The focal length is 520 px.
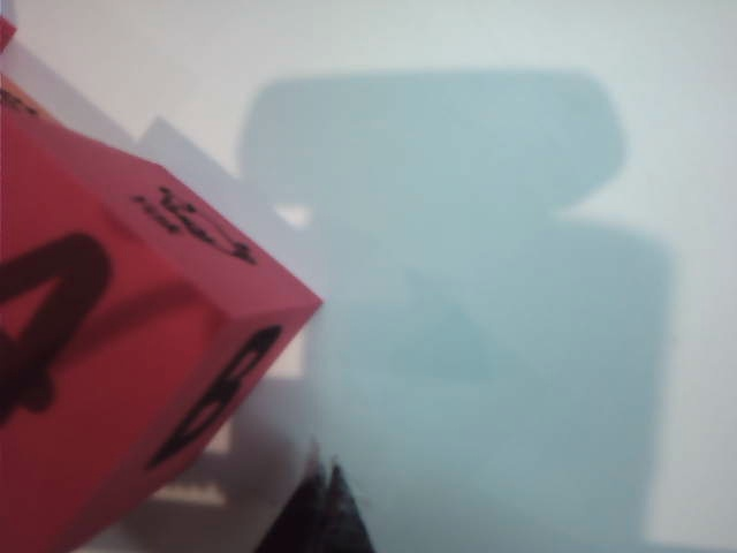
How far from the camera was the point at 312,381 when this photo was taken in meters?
0.119

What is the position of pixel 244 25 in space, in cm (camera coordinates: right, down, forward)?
(-3.0, -5.7, 12.1)

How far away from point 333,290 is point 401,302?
1.6 centimetres

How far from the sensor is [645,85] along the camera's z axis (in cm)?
10.9

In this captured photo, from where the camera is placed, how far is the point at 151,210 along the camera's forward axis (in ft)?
0.278

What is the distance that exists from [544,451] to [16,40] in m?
0.158

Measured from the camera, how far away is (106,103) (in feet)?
0.414

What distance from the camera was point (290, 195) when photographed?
0.120 metres

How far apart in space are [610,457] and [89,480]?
96 mm

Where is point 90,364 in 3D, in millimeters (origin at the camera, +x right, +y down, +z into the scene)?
(-38, 12, 71)

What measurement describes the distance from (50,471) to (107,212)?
0.036 m

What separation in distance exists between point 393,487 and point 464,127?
0.081m

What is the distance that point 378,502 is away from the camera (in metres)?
0.116

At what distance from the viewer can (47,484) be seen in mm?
71

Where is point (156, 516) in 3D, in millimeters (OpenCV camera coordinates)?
(-52, 57, 124)

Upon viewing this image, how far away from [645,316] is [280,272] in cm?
7.7

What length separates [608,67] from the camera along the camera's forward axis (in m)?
0.110

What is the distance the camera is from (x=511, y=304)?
0.113 metres
